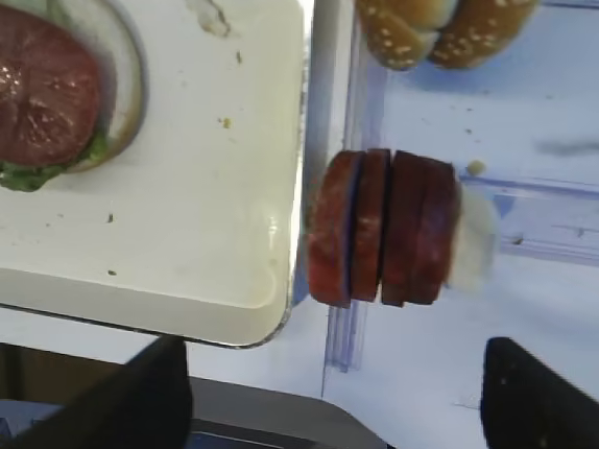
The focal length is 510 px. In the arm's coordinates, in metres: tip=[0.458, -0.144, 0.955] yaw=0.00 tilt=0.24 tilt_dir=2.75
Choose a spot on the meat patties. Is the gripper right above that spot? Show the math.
Meat patties: at (368, 229)
Going straight down, the gripper lands at: (377, 270)
Offset right in the image ≈ -0.003 m
Offset up in the image ≈ 0.016 m
Image right, in the arm's axes = (cos(yaw), sin(yaw)) = (cos(0.00), sin(0.00)) = (1.000, 0.000)
Image up, in the arm's axes = (-sin(yaw), cos(yaw)) = (0.000, 1.000)
Move = offset right × image right + offset up × image up = -0.003 × (1.000, 0.000) + 0.016 × (0.000, 1.000) = (-0.003, 0.016) m
Target = tip + move = (0.458, -0.144) + (-0.003, 0.016) = (0.455, -0.128) m
Distance to move = √((-0.003)² + 0.016²) = 0.016 m
Lined up (within 0.02 m)? 0.016 < 0.02, so yes
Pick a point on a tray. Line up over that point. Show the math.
Tray: at (189, 303)
Going straight down, the gripper lands at: (377, 270)
Offset right in the image ≈ -0.106 m
Offset up in the image ≈ -0.047 m
Image right, in the arm's axes = (cos(yaw), sin(yaw)) = (cos(0.00), sin(0.00)) = (1.000, 0.000)
Image up, in the arm's axes = (-sin(yaw), cos(yaw)) = (0.000, 1.000)
Move = offset right × image right + offset up × image up = -0.106 × (1.000, 0.000) + (-0.047) × (0.000, 1.000) = (-0.106, -0.047) m
Target = tip + move = (0.458, -0.144) + (-0.106, -0.047) = (0.352, -0.191) m
Distance to move = √((-0.106)² + (-0.047)²) = 0.116 m
Lined up before the move (within 0.02 m)? 0.116 ≥ 0.02, so no
